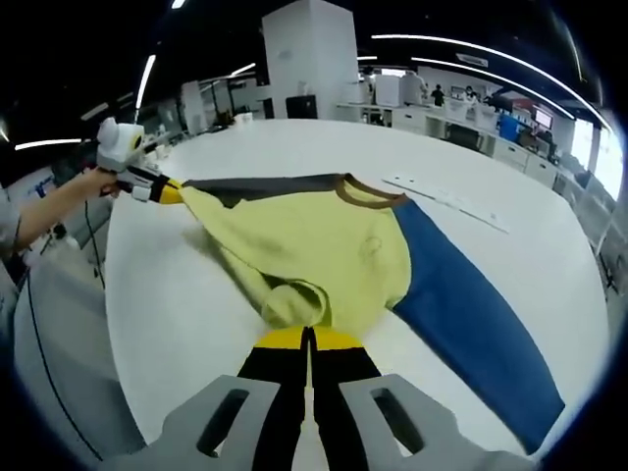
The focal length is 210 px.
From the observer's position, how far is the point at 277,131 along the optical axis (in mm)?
922

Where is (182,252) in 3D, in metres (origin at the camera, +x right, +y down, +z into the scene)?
(-0.207, 0.026, 0.290)

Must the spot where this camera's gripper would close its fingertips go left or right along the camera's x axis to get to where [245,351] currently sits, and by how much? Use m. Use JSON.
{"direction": "left", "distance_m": 0.072}

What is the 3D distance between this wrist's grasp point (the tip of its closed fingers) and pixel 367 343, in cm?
7.3

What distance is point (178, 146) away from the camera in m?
1.22

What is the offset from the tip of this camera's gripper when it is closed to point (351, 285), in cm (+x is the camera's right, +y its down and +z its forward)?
(3.3, -0.4, 8.6)

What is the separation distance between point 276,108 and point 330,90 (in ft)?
3.28

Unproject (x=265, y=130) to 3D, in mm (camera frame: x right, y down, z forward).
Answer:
(-245, -582, 1012)

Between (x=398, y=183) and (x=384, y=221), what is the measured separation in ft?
0.49

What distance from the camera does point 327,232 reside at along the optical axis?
29.4cm

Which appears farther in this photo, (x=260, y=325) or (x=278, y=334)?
(x=260, y=325)

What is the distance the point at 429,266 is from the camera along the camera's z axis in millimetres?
226

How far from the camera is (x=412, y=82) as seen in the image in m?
2.74

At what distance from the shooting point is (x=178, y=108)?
161.58 inches

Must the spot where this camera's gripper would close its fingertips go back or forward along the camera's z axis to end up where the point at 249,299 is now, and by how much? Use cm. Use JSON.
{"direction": "forward", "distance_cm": 8.9}

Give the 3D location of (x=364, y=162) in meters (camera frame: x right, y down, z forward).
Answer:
(0.140, -0.191, 0.500)

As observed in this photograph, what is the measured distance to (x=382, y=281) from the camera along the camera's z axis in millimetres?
208

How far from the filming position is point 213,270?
0.26 metres

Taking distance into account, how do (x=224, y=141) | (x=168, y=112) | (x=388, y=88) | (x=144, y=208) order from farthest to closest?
1. (x=168, y=112)
2. (x=388, y=88)
3. (x=224, y=141)
4. (x=144, y=208)

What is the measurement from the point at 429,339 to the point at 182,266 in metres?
0.33

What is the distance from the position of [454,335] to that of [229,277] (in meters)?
0.27

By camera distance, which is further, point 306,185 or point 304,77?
point 304,77

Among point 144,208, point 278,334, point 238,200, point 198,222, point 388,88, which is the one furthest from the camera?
point 388,88

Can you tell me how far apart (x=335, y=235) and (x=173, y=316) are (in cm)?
24.1

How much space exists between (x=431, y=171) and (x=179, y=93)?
6495 mm

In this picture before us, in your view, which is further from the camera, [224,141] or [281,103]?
[281,103]

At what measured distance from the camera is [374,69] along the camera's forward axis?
151.15 inches
